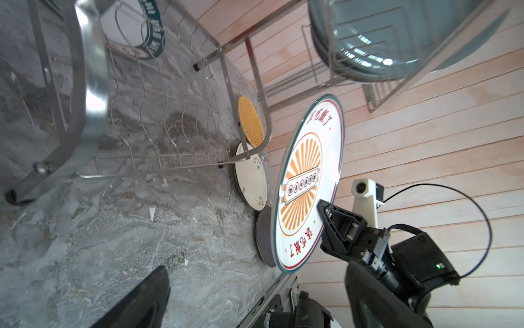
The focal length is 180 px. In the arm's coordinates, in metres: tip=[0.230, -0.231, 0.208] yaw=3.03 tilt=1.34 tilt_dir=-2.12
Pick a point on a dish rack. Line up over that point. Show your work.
Dish rack: at (146, 121)
Spot straight below the gripper: (66, 292)
Gap right in the picture ≈ -0.003 m
Gap up in the picture ≈ 0.213 m
Picture right, in the arm's axes = (cos(yaw), sin(yaw)) = (cos(3.03), sin(3.03)) = (-0.994, 0.111)
Picture up, in the arm's axes = (-sin(yaw), cos(yaw)) = (-0.111, -0.994)
Move = gap right * picture right + gap up * picture up = -0.003 * (-0.994, 0.111) + 0.213 * (-0.111, -0.994) = (-0.021, -0.212) m
New position = tip + move = (0.230, -0.231) + (-0.021, -0.212) = (0.209, -0.443) m
Length of the move = sqrt((-0.021)^2 + (-0.212)^2) = 0.213 m
Lined up before moving (within 0.02 m)? 0.213 >= 0.02, so no
